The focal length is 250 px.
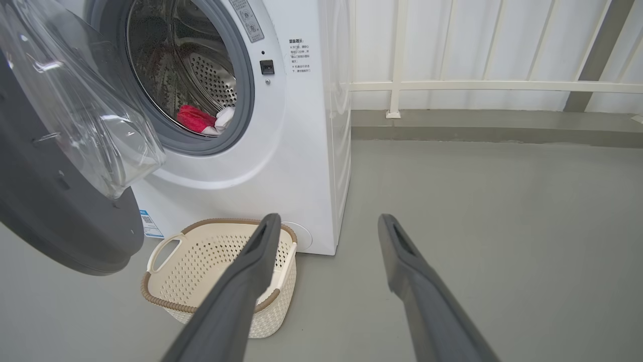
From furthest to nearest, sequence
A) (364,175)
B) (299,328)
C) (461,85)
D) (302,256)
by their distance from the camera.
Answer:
(461,85) > (364,175) > (302,256) > (299,328)

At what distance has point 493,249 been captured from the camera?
670mm

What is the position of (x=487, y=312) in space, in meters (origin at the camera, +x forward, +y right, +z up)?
(0.532, 0.370, -0.248)

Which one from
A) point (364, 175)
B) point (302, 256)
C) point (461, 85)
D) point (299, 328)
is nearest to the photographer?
point (299, 328)

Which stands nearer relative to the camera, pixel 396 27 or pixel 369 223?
pixel 369 223

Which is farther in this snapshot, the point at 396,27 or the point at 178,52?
the point at 396,27

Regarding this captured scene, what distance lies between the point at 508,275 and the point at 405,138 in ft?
2.71

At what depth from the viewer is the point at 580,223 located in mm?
710

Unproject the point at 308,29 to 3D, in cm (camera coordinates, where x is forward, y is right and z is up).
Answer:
(36.1, -1.7, 25.5)

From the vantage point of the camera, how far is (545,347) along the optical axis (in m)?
0.47

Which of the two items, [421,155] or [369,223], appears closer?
[369,223]

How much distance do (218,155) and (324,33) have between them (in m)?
0.34

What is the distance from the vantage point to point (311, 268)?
2.196ft

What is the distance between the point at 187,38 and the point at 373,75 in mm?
900

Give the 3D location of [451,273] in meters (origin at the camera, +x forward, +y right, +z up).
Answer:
(0.622, 0.335, -0.185)

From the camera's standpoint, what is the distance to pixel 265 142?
1.674 feet

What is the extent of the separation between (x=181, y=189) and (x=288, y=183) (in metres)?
0.29

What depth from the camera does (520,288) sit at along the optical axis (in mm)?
571

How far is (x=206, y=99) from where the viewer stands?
88.5 cm

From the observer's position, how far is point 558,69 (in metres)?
1.10

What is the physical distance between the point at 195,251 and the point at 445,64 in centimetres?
133.3

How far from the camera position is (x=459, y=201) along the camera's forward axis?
0.84m

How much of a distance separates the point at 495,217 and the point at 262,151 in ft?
2.41
